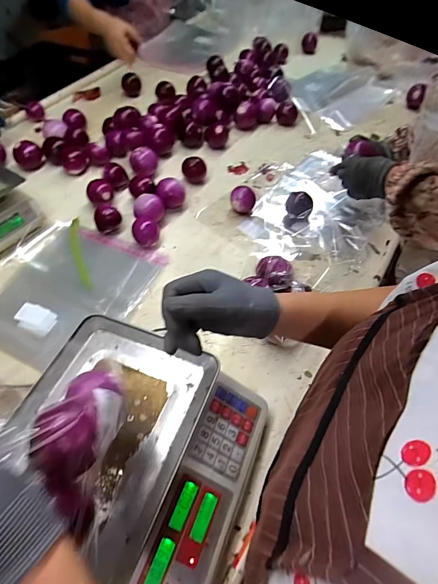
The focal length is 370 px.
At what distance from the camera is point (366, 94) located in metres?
1.16

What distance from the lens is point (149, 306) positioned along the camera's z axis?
739mm

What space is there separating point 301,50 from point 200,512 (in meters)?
1.40

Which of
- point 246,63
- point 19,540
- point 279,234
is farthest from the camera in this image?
point 246,63

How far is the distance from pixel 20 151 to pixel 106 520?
99.7 cm

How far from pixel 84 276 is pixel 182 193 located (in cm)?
30.1

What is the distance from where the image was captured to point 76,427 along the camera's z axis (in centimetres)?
33.0

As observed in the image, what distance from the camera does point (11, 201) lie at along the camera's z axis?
0.81 m

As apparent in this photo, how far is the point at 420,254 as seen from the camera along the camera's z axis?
2.534 feet

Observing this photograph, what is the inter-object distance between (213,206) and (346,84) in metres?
0.69

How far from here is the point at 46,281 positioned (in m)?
0.77

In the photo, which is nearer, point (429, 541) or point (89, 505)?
point (429, 541)

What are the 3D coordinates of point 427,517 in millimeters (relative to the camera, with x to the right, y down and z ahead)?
(98, 106, 173)

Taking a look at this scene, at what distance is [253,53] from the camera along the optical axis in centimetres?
119.7

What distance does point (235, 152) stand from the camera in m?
1.02

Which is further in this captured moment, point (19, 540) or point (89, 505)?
point (89, 505)

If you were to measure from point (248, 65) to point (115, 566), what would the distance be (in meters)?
1.32

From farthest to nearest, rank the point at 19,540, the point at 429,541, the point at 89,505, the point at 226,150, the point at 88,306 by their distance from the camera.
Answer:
the point at 226,150 → the point at 88,306 → the point at 89,505 → the point at 19,540 → the point at 429,541

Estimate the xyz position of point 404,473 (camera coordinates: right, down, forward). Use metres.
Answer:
(0.100, 0.098, 0.197)

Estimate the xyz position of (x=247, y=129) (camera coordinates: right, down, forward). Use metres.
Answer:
(0.085, -0.482, 1.083)

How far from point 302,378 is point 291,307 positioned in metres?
0.32

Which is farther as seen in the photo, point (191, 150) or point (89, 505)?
point (191, 150)

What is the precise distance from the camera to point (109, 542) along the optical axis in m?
0.41
